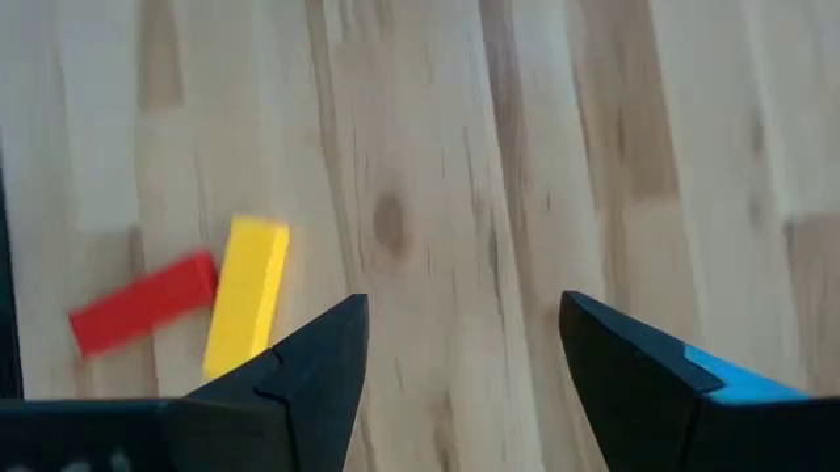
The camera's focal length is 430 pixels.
1.2 centimeters of clearance, enough for the red block located at 176,290?
A: Yes B: No
Answer: B
